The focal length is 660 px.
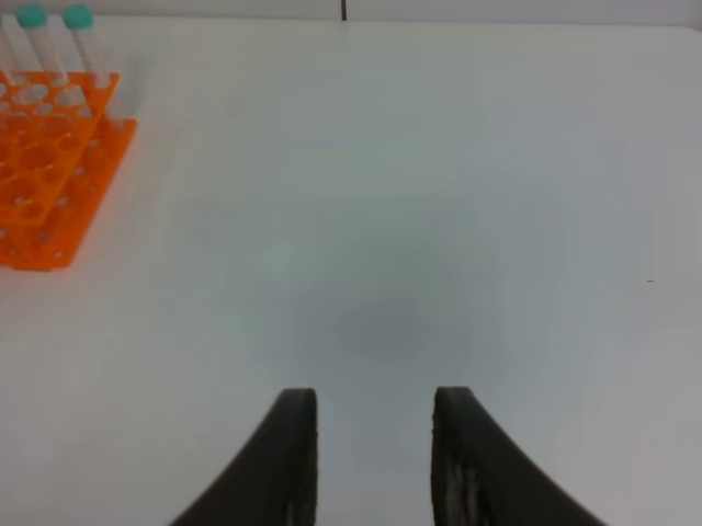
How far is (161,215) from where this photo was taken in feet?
1.558

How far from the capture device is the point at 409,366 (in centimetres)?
39.0

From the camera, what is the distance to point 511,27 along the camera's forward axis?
61.6 centimetres

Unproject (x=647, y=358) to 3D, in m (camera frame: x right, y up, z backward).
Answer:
(0.174, -0.053, -0.389)

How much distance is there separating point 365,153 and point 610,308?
0.693ft

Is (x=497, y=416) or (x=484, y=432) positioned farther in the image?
(x=497, y=416)

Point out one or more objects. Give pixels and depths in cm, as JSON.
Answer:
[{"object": "rack", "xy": [49, 166], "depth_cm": 43.7}]

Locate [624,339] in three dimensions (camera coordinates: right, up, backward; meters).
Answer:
(0.165, -0.043, -0.398)

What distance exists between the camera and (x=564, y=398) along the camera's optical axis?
0.374m

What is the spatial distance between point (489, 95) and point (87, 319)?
1.172ft

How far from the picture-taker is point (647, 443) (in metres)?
0.356

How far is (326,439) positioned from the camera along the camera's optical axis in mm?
362

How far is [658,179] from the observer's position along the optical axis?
1.583 ft

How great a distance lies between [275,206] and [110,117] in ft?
0.473

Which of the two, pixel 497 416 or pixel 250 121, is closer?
pixel 497 416

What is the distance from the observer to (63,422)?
373mm

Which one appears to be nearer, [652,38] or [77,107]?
[77,107]

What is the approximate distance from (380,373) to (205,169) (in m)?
0.221
